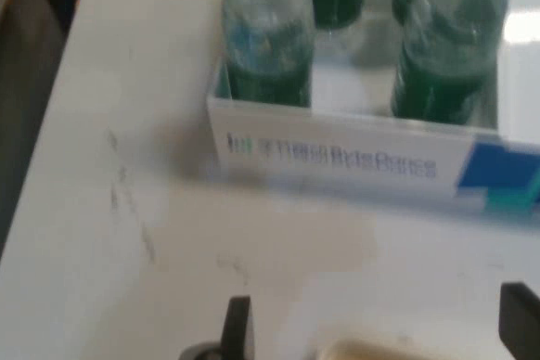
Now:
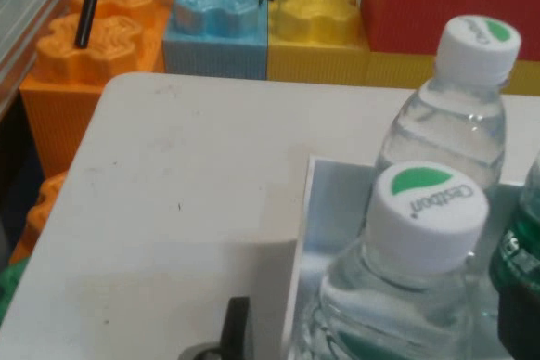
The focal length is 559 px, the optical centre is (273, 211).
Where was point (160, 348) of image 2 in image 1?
[166, 71]
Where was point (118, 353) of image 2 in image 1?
[138, 74]
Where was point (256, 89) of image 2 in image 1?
out of view
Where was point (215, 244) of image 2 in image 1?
[204, 3]
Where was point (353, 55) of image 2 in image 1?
out of view
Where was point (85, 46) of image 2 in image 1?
out of view
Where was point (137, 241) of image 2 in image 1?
[148, 3]
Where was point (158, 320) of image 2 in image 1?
[164, 54]
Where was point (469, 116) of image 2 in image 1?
out of view
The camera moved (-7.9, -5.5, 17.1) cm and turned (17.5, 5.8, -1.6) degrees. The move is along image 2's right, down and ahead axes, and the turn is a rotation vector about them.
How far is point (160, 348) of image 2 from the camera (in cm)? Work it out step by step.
Same point in image 1: (166, 71)
Lens distortion: small
Without the rotation = (166, 71) rotated by (-17.5, -5.8, 1.6) degrees = (111, 240)
Disparity in y = 240 - 348 = -108 px
Pixels from centre = 240 - 211 = 29 px
Depth = (focal length * move down - pixels from centre * move ahead) / disparity = (559 * (-5.5) - 29 * 17.1) / (-108) = (-3074.5 - 495.9) / (-108) = -3570.4 / (-108) = 33.1 cm
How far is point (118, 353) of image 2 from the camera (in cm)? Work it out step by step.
Same point in image 1: (138, 74)
Lens distortion: small
Without the rotation = (138, 74) rotated by (-17.5, -5.8, 1.6) degrees = (82, 242)
Disparity in y = 242 - 353 = -111 px
Pixels from centre = 242 - 211 = 31 px
Depth = (focal length * move down - pixels from centre * move ahead) / disparity = (559 * (-5.5) - 31 * 17.1) / (-111) = (-3074.5 - 530.1) / (-111) = -3604.6 / (-111) = 32.5 cm
